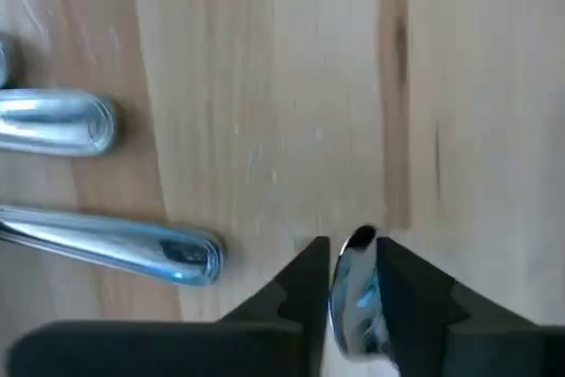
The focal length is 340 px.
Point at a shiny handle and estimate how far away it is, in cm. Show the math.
Pixel: (170, 254)
Edge pixels: (99, 264), (108, 218)
Size in pixels = sqrt((108 - 99)**2 + (264 - 218)**2) = 47 px
Physical size ~ 1.8 cm
Depth = focal length * physical size / size in pixels = 340 * 1.8 / 47 = 13.0 cm
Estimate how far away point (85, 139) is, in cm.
11.5
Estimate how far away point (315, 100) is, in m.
0.118
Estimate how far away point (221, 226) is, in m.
0.125
